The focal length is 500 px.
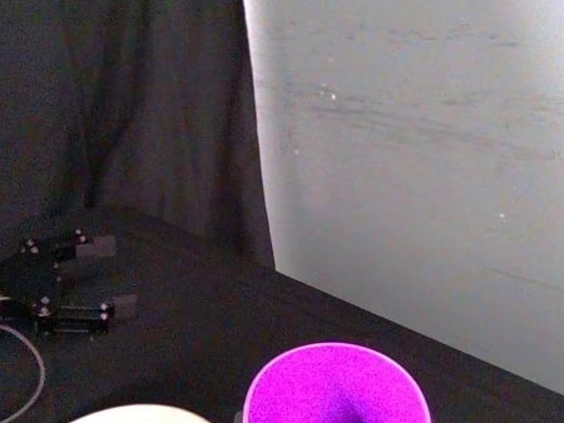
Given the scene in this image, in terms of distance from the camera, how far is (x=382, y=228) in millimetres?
872

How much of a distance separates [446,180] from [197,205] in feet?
1.570

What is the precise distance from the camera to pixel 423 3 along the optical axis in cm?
72.2

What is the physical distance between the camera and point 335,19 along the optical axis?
2.734ft

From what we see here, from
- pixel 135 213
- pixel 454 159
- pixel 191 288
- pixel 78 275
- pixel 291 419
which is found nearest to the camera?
pixel 291 419

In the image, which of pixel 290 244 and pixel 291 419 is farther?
pixel 290 244

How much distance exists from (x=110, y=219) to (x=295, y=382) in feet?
2.447

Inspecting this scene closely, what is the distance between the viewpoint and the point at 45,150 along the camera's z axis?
848 mm

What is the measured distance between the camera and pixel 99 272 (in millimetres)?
663

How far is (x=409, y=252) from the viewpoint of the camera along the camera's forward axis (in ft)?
2.769

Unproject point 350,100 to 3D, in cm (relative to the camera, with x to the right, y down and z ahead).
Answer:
(11.7, -18.7, 85.1)

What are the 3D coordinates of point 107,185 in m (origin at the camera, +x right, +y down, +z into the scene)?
(-0.321, -0.046, 0.924)

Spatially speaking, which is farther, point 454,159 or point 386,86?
point 386,86

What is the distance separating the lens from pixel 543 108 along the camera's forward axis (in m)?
0.642

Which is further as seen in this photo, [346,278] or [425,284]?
[346,278]

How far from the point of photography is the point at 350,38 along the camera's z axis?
822 millimetres

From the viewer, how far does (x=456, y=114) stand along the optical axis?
0.726m

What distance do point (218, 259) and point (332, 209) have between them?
1.060 feet

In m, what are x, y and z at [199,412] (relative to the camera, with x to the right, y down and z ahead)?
(-0.072, 0.176, 0.421)

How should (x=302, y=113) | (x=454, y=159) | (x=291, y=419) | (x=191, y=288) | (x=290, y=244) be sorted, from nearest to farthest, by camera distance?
(x=291, y=419)
(x=191, y=288)
(x=454, y=159)
(x=302, y=113)
(x=290, y=244)

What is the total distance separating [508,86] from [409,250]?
308mm

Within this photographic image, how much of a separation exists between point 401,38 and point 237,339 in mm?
519

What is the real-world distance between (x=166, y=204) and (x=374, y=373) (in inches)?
34.00
